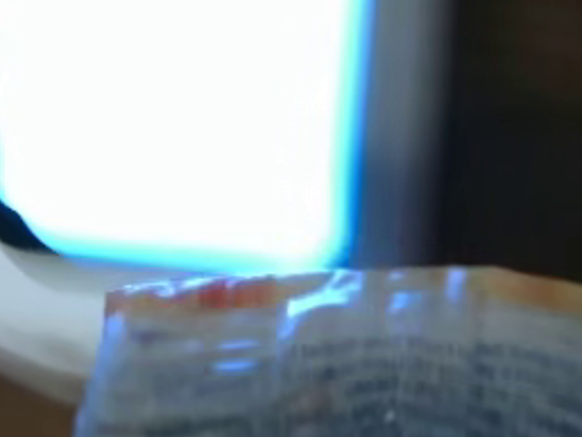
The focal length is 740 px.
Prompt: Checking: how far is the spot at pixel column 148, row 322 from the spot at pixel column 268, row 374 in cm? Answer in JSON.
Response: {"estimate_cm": 1.4}

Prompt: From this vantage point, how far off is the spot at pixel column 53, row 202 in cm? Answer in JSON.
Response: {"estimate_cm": 14.0}

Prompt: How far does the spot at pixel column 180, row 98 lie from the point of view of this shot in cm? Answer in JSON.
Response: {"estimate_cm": 13.3}

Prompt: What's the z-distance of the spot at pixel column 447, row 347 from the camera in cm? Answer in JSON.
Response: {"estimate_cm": 6.7}

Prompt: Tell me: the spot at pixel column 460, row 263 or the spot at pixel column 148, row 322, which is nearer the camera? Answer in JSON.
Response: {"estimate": "spot at pixel column 148, row 322"}

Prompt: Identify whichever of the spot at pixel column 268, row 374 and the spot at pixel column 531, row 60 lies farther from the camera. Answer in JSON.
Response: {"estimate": "spot at pixel column 531, row 60"}

